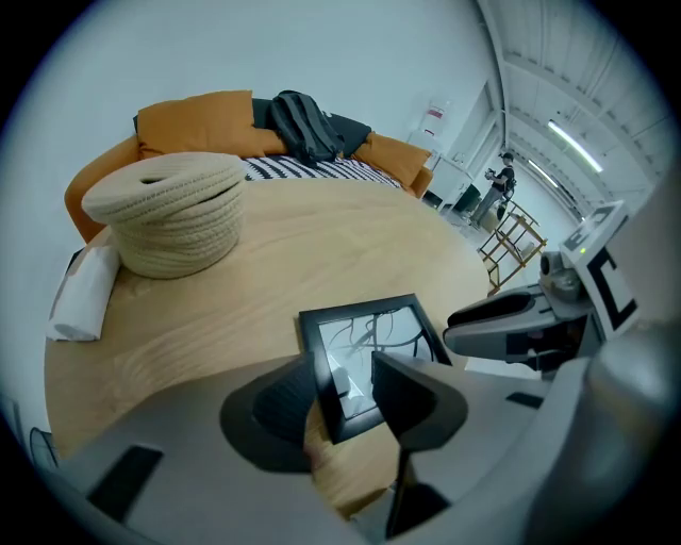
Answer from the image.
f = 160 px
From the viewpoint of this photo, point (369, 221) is 31 centimeters away.
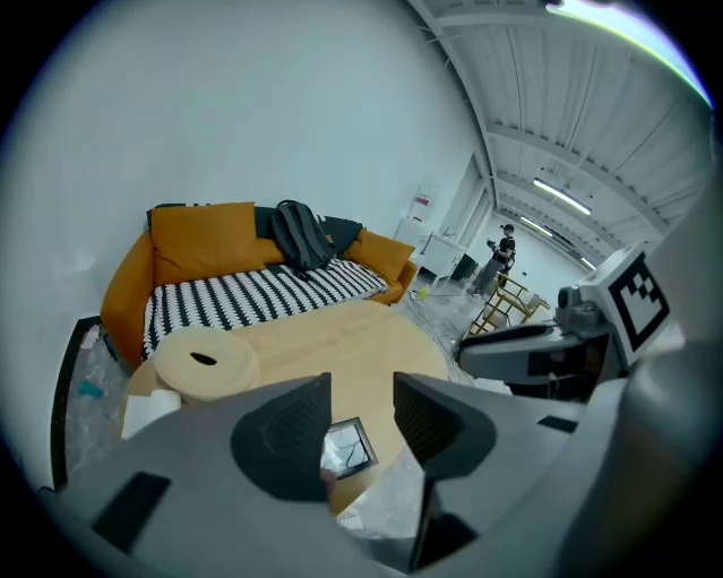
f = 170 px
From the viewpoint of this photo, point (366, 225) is 160 centimeters away.
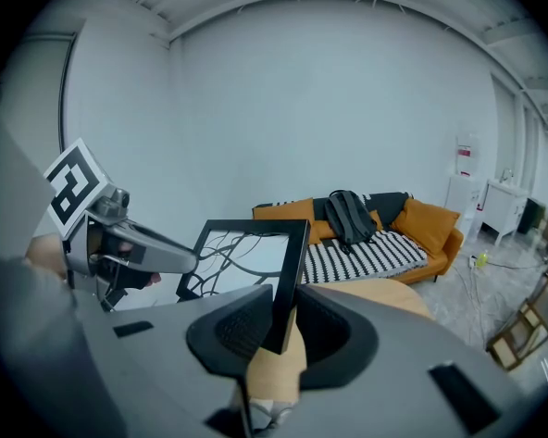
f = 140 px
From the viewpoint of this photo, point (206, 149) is 122 centimeters away.
